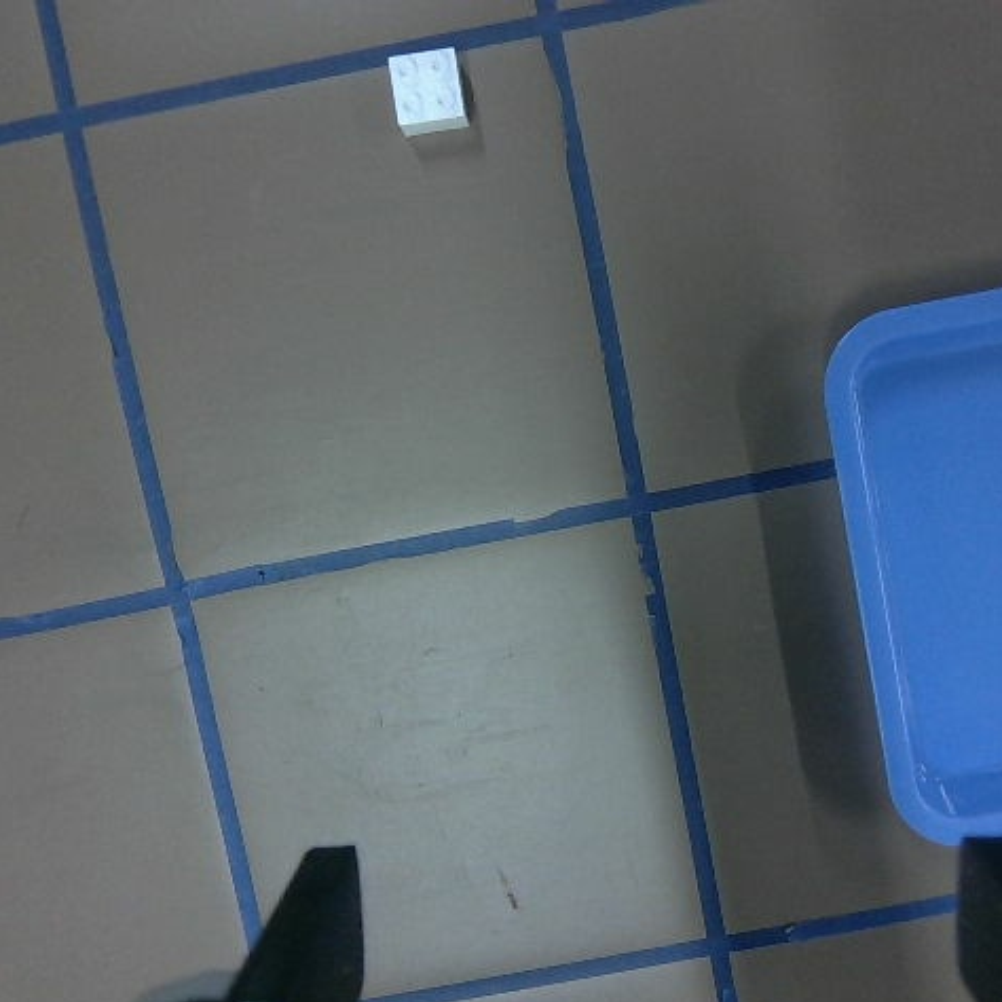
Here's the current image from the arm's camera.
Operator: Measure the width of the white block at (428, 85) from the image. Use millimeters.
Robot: 31
